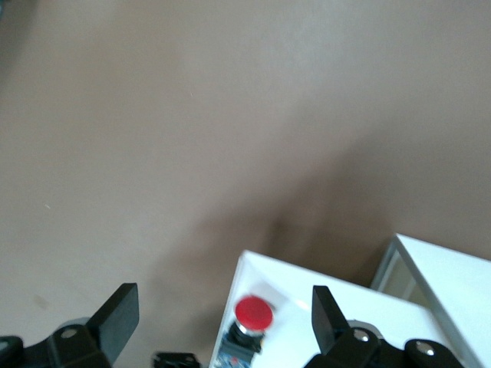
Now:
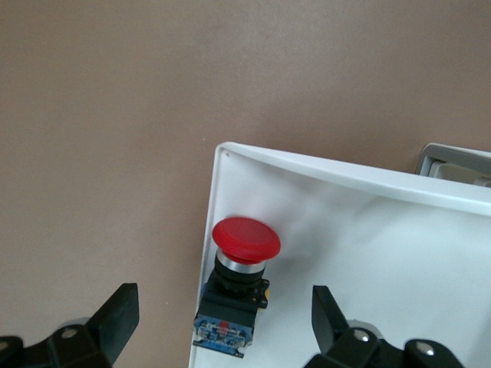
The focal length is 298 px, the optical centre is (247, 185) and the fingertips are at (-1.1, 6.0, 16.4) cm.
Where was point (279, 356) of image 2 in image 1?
out of view
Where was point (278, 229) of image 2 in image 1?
[273, 308]
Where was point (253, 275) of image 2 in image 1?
[254, 337]
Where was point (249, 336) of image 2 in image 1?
[248, 366]
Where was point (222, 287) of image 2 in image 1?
[236, 339]
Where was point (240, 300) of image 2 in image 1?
[245, 348]
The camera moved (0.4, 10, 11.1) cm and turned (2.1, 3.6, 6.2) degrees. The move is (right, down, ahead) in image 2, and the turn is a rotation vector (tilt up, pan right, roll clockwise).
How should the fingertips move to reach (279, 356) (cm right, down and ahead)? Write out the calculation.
Same point in image 1: out of view, so can't triangulate
Depth by eye ~ 20.3 cm
Right of the camera ~ 2.2 cm
Down from the camera ~ 11.8 cm
Offset = (right, down, depth) - fingertips = (2.2, 11.8, 20.3) - (-1.1, 6.0, 16.4) = (3.3, 5.8, 3.9) cm
If I closed now, would that point be between the fingertips? no
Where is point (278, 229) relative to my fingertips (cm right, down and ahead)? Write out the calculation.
Same point in image 1: (273, 308)
Lens distortion: small
With the camera's turn undone = (273, 308) rotated by (-2.1, -3.6, -6.2) degrees = (268, 318)
Parallax in y = 318 - 229 = 89 px
Pixels from centre = 318 - 185 = 133 px
Depth = (focal length * move down - pixels from centre * move ahead) / parallax = (298 * 10 - 133 * 11.1) / 89 = (2980 - 1476.3) / 89 = 1503.7 / 89 = 16.9 cm
Right of the camera = (x - centre x) * depth / focal length = (278 - 247) * 16.9 / 298 = 1.8 cm
Down from the camera = (y - centre y) * depth / focal length = (229 - 185) * 16.9 / 298 = 2.5 cm
Offset = (right, down, depth) - fingertips = (1.8, 2.5, 16.9) - (-1.1, 6.0, 16.4) = (2.9, -3.5, 0.5) cm
If I closed now, would that point be between the fingertips? no
